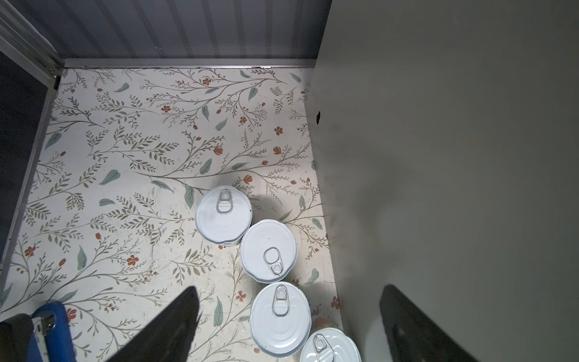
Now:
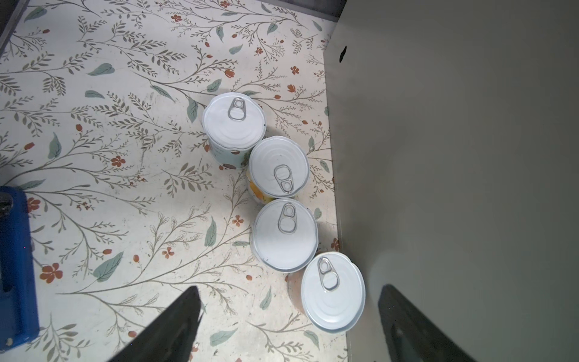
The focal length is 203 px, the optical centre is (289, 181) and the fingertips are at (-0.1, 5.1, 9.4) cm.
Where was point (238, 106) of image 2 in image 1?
[225, 199]
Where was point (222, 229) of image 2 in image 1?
[228, 307]
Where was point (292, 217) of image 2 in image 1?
[284, 299]
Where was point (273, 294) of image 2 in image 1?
out of view
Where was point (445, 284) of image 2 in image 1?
out of view
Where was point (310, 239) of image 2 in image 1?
[304, 318]
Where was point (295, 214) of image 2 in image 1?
[287, 296]
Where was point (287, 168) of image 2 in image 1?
[276, 250]
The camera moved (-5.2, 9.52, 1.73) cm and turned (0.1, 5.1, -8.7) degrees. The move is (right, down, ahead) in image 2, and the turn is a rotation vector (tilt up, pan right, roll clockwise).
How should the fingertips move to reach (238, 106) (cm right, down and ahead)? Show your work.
In image 1: (225, 199)
Lens distortion: small, but non-square pixels can throw off triangulation
Estimated depth ≈ 25.4 cm
Right of the camera ≈ -6.4 cm
Down from the camera ≈ -8.7 cm
From the fingertips = (right, down, depth) - fingertips = (-6.4, -8.7, 25.4) - (-0.1, 5.1, 9.4) = (-6.3, -13.8, 16.0) cm
Would the fingertips close on that exact spot? no
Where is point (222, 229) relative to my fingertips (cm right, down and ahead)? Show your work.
In image 1: (228, 307)
Lens distortion: small, but non-square pixels can throw off triangulation
Estimated depth ≈ 26.6 cm
Right of the camera ≈ -8.8 cm
Down from the camera ≈ 5.9 cm
From the fingertips = (right, down, depth) - fingertips = (-8.8, 5.9, 26.6) - (-0.1, 5.1, 9.4) = (-8.7, 0.8, 17.2) cm
Would the fingertips close on that exact spot? no
